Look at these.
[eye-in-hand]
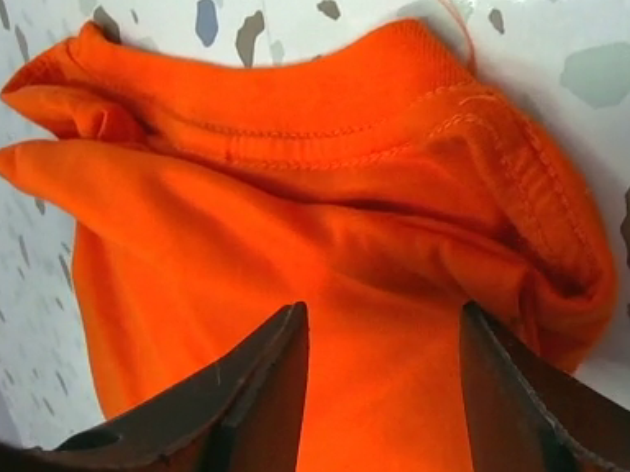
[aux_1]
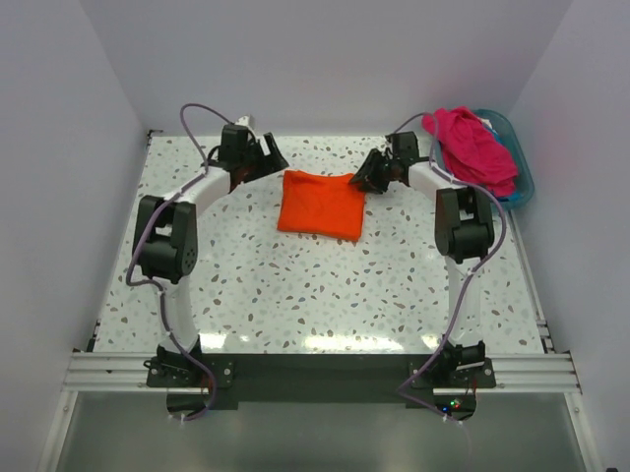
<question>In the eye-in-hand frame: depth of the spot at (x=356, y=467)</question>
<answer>About 187 mm</answer>
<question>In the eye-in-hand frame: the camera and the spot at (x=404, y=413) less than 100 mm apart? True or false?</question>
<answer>False</answer>
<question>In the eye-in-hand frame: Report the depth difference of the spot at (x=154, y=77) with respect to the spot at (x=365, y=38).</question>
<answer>About 77 mm</answer>
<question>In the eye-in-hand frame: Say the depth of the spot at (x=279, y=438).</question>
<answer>About 110 mm</answer>
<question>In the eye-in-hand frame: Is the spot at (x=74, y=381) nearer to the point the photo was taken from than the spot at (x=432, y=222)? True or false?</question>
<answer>False</answer>
